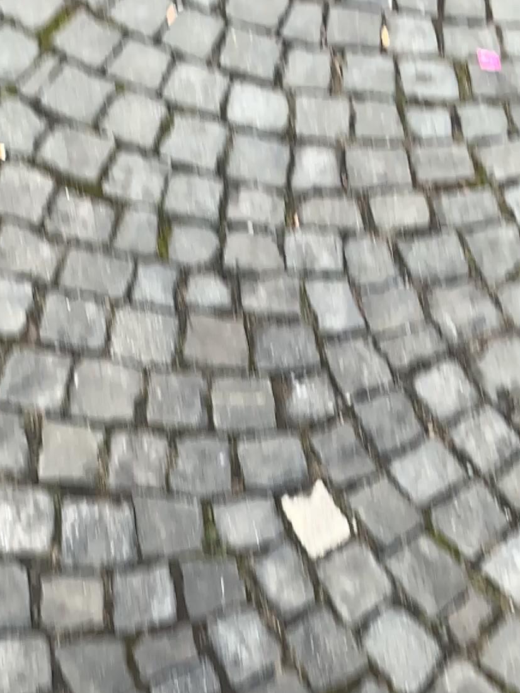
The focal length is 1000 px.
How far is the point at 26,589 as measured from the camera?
4.10ft

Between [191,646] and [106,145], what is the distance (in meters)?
0.82

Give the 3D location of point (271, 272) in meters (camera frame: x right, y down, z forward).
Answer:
(0.02, -0.11, 1.57)

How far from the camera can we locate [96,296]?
1.49 meters

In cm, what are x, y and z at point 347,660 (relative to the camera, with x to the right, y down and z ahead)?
(11, 40, 128)

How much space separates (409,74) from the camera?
5.96ft

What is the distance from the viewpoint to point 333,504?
1.38 meters

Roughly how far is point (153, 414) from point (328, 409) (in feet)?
0.84

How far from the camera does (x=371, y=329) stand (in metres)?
1.55

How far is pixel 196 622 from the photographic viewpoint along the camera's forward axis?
1268 millimetres

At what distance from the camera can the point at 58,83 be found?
1.68 metres

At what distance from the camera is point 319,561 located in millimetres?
1339

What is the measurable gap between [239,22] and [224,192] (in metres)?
0.37

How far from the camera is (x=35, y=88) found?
167 centimetres

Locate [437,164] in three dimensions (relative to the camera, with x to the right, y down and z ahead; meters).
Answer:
(0.30, -0.30, 1.73)
